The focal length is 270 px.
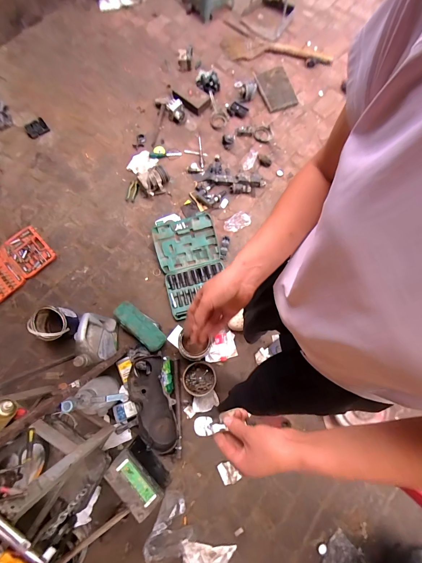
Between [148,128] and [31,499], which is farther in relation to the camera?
[148,128]

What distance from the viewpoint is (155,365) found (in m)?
1.22

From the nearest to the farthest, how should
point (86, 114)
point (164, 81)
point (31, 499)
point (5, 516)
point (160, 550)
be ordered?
point (5, 516) → point (31, 499) → point (160, 550) → point (86, 114) → point (164, 81)

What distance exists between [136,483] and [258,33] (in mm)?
2721

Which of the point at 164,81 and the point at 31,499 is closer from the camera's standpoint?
the point at 31,499

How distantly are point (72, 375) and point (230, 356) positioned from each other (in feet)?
2.51

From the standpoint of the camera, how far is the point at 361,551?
114.4 centimetres

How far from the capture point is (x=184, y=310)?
1350 millimetres

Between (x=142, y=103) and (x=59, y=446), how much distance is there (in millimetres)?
1785

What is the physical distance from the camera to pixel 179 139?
1.56 meters

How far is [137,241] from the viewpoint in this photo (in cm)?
142.5

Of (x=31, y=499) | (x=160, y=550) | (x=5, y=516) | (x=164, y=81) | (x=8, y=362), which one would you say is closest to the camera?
(x=5, y=516)

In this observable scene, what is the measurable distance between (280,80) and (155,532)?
251.0cm

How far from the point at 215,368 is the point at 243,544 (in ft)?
2.36

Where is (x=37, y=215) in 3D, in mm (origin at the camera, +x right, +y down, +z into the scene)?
(-911, -347, 1400)

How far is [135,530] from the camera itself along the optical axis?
1.15m

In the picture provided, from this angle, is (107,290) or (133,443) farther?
(107,290)

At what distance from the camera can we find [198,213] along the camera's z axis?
4.491ft

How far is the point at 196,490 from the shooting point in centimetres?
118.0

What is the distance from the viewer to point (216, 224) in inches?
58.84

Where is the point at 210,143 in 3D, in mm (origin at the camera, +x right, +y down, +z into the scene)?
(-3, -818, 1582)

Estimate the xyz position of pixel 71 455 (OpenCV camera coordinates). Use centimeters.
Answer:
(-41.6, 51.8, 79.6)

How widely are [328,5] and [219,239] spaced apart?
82.18 inches
